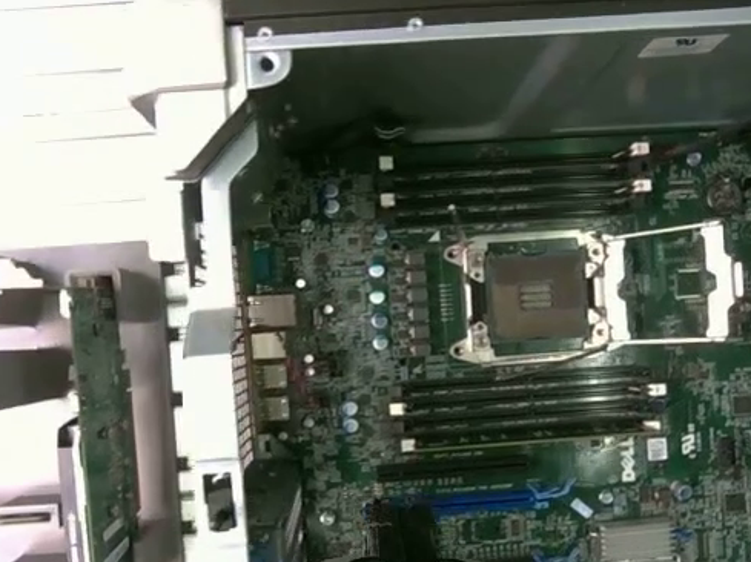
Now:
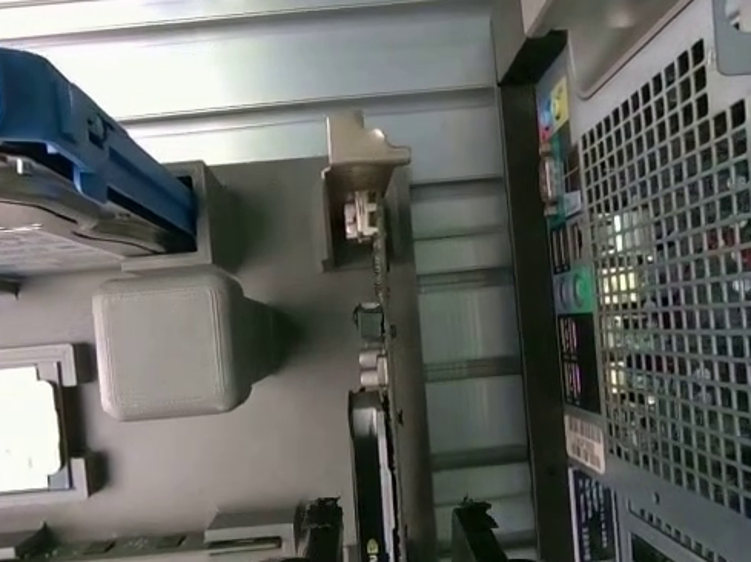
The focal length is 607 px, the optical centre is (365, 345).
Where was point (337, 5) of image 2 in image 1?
[113, 133]
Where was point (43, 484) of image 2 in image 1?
out of view
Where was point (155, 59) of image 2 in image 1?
out of view
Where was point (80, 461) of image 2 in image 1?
out of view
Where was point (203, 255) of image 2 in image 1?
out of view
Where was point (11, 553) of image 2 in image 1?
out of view
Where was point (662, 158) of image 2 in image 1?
hidden
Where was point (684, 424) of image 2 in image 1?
hidden
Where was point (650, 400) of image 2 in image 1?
hidden
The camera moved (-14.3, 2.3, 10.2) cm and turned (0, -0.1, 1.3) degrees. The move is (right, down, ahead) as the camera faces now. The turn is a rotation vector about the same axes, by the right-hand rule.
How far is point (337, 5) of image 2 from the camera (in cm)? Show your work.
Same point in image 1: (113, 133)
Lens distortion: small
Without the rotation = (113, 133) rotated by (0, 0.1, -1.3) degrees = (110, 139)
Shift in x = 110 - 337 = -227 px
Pixels from centre = 110 - 365 = -255 px
Depth = (focal length * move right - pixels from centre * move ahead) / shift = (607 * (-14.3) - (-255) * 10.2) / (-227) = (-8680.1 - (-2601)) / (-227) = -6079.1 / (-227) = 26.8 cm
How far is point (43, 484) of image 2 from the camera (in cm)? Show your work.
Same point in image 1: out of view, so can't triangulate
Estimated depth ≈ 24.5 cm
